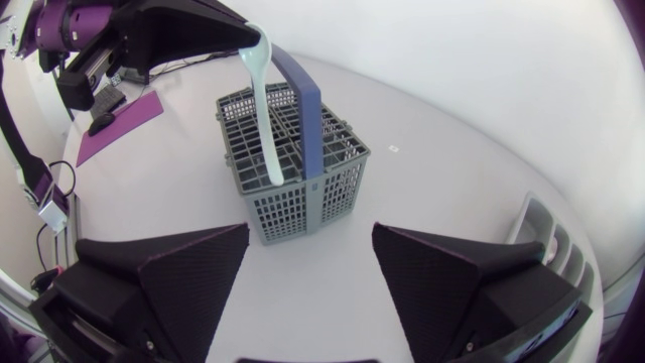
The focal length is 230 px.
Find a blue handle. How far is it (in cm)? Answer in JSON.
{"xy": [305, 89], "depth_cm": 16.8}
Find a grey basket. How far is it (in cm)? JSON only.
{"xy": [294, 208], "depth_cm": 25.6}
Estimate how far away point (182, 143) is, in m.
0.453
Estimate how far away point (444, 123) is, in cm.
51.3
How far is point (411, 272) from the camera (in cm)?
6.9
